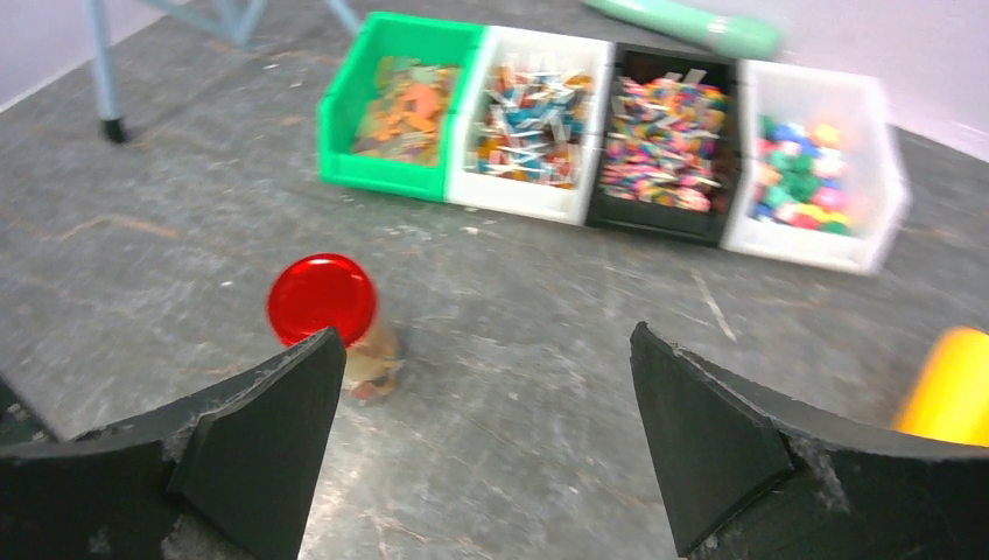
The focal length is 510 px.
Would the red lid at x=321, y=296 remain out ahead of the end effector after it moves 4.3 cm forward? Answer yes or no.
Yes
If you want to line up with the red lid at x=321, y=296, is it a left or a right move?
Left
